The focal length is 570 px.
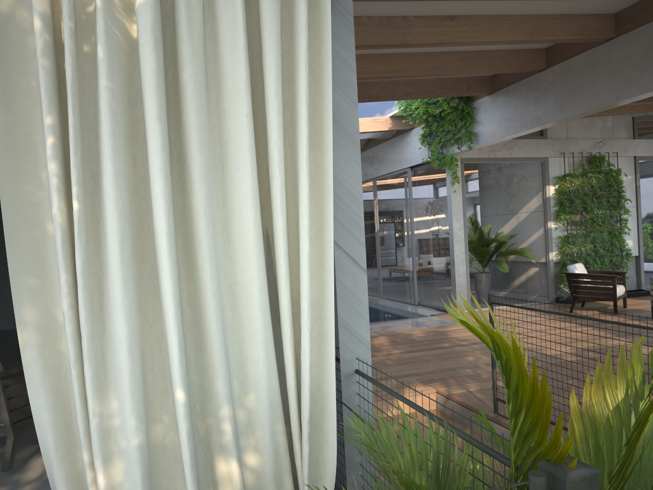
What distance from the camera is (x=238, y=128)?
6.66 ft

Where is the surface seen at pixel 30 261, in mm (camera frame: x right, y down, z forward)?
(-993, 55, 1900)

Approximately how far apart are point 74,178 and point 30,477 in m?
2.72

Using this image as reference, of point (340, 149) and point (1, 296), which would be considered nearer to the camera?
point (340, 149)

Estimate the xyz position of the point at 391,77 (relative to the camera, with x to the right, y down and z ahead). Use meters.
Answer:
(0.77, -1.98, 6.68)

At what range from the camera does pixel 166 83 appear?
6.63 feet

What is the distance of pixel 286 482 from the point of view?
2.16m

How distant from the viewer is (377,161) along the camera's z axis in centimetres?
1263

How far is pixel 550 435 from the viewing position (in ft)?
6.35

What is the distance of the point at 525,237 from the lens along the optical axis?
1016 centimetres

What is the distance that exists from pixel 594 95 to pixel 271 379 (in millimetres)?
5889

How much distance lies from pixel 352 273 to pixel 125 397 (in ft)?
3.24

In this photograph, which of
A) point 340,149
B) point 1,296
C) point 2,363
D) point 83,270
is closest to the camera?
point 83,270

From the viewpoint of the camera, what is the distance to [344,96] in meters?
2.33

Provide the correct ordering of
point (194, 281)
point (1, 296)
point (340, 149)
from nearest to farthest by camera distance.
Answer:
point (194, 281)
point (340, 149)
point (1, 296)

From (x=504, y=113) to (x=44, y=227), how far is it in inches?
288

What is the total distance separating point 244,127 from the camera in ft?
6.61

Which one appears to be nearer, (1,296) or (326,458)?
(326,458)

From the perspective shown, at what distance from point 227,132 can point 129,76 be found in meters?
0.38

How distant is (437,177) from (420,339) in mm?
3863

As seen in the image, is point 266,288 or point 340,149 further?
point 340,149

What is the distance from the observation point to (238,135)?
2.03 m

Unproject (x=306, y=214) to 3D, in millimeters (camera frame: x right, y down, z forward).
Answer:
(-75, -115, 2098)
